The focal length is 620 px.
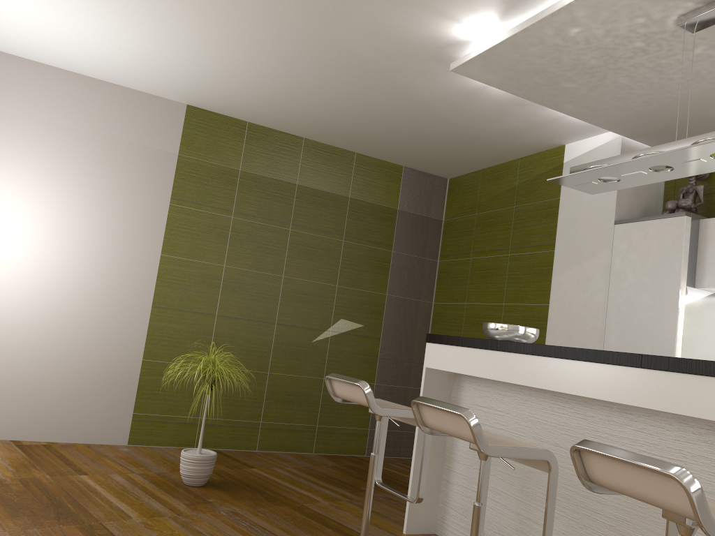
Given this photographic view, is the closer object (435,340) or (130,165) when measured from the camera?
(435,340)

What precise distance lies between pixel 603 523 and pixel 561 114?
2721 millimetres

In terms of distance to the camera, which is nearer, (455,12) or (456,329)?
(455,12)

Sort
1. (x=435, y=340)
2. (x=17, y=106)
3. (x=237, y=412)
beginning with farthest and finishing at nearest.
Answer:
(x=237, y=412) > (x=17, y=106) > (x=435, y=340)

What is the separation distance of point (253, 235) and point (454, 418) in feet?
11.1

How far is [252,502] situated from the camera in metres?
3.70

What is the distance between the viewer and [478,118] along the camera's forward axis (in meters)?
4.52

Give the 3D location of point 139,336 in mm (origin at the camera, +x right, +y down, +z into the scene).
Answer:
(-1699, 537, 4838)

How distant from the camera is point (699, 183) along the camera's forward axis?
4255 millimetres

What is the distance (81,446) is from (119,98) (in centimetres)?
266

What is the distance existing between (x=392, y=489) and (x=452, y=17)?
8.13 feet

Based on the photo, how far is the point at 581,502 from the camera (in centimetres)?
270

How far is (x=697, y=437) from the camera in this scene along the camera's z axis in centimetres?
229

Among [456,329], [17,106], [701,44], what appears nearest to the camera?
[701,44]

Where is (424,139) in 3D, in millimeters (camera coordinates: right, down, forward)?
(560, -1065, 5146)

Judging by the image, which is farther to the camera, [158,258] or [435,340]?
[158,258]

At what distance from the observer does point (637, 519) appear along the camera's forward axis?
244 centimetres

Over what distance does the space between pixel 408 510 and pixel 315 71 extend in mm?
2796

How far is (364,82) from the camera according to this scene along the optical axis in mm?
4172

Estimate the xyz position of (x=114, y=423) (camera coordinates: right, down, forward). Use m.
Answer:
(-1.86, 1.19, 4.73)

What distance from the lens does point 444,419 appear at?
2331mm

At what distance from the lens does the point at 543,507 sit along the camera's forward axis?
289 centimetres

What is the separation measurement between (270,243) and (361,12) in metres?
2.49
